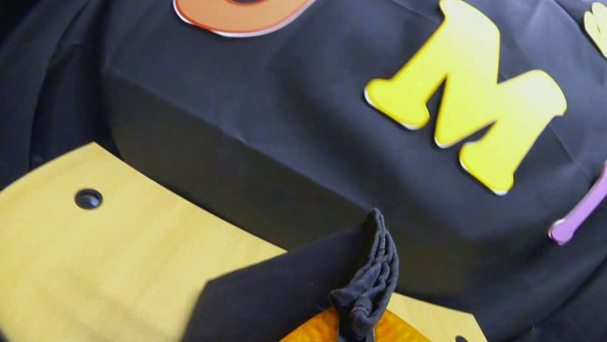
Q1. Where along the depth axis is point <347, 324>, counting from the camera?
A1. approx. 0.101 metres

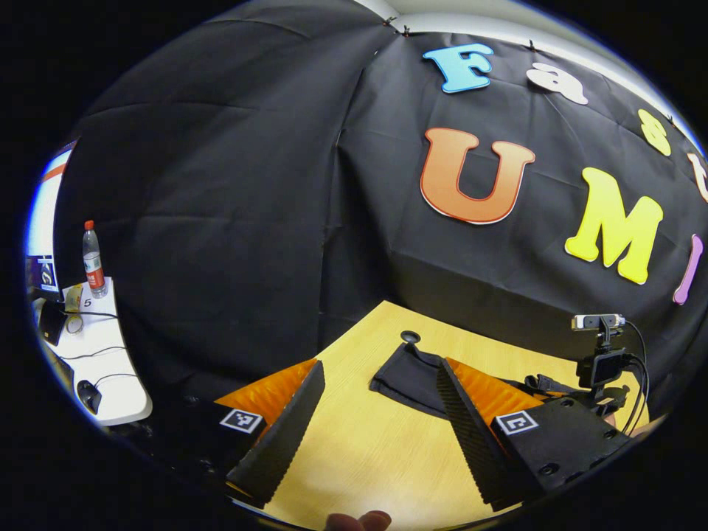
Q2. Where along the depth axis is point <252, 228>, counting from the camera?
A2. approx. 0.629 metres

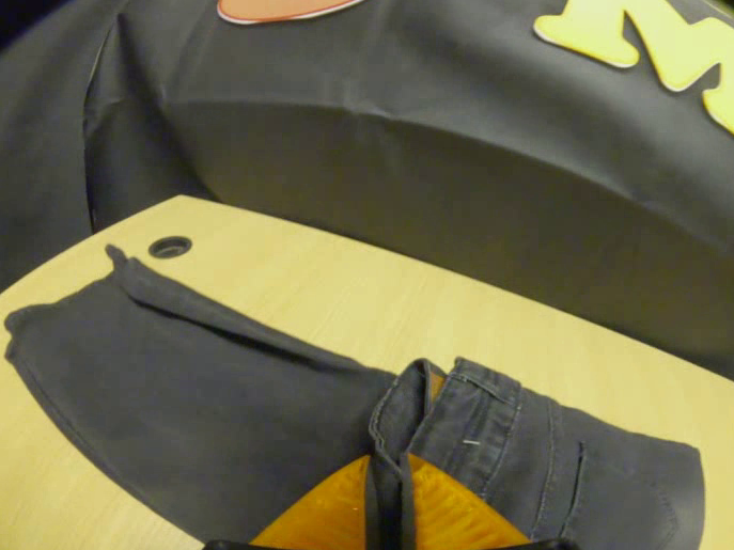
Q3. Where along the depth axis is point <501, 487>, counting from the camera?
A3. approx. 0.128 metres

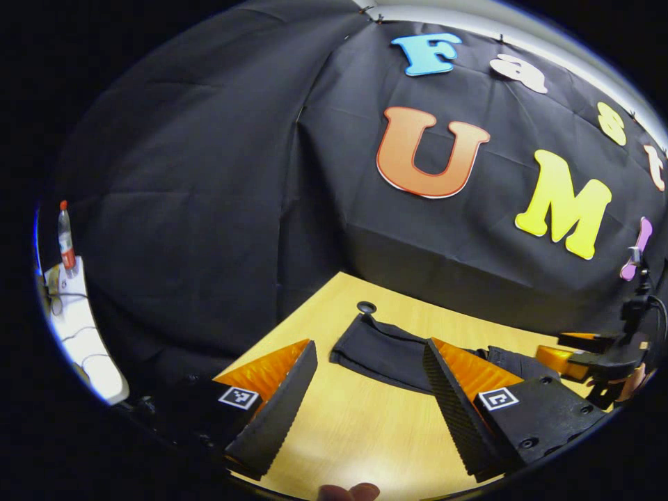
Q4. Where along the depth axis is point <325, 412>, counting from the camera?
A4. approx. 0.249 metres

